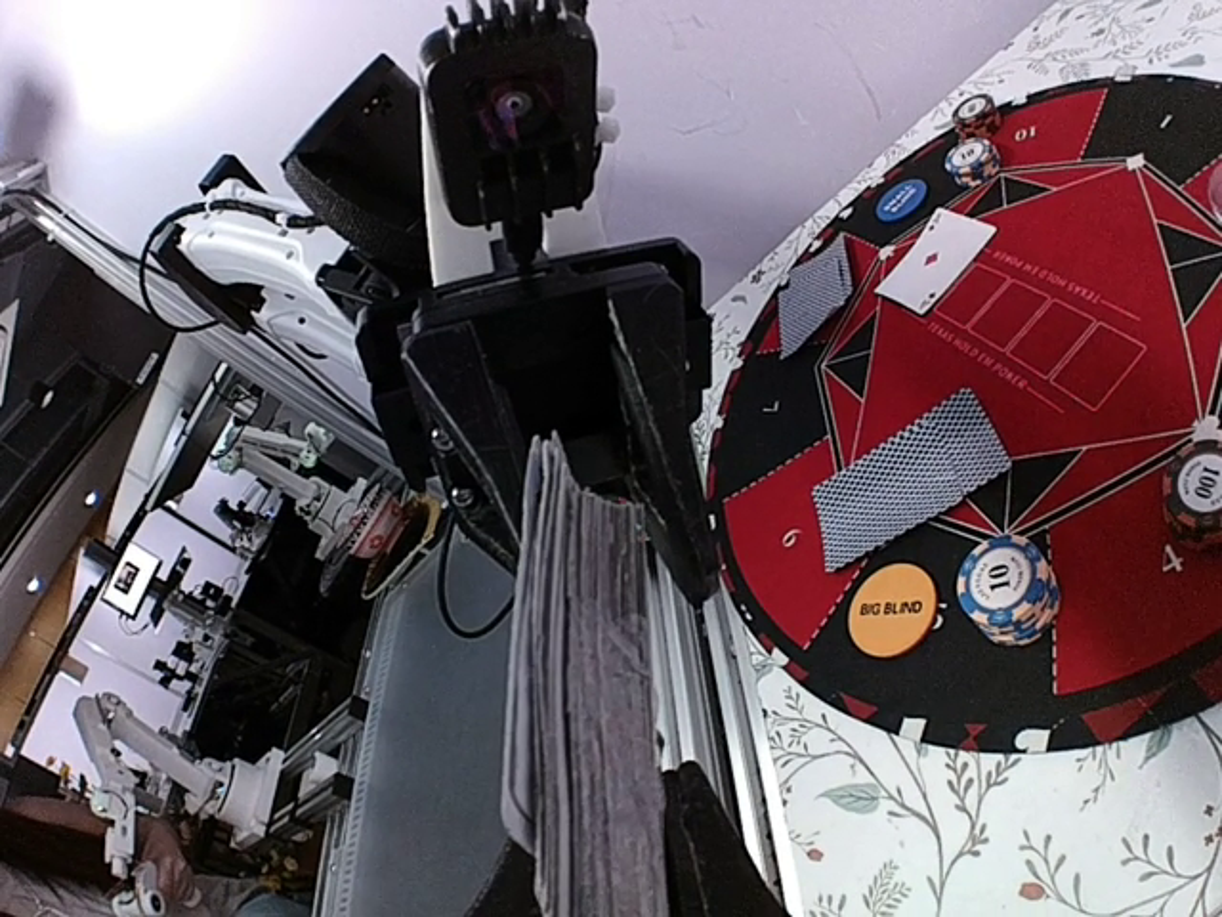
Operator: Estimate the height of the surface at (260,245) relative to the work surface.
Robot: Its height is 13.3 in.
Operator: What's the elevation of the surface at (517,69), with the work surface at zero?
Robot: It's 10.9 in up.
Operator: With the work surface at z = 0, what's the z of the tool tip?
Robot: The drop is 8.0 in.
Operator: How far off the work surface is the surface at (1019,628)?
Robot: Its height is 0.8 in.
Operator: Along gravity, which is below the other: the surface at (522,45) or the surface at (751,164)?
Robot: It's the surface at (751,164).
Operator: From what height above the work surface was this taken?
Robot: The camera is at 10.8 in.
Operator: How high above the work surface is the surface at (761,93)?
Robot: Its height is 4.0 in.
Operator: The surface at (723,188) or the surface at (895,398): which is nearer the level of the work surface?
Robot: It's the surface at (895,398).
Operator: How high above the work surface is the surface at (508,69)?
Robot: It's 10.9 in up.
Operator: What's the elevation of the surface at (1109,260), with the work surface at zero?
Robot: Its height is 0.0 in.
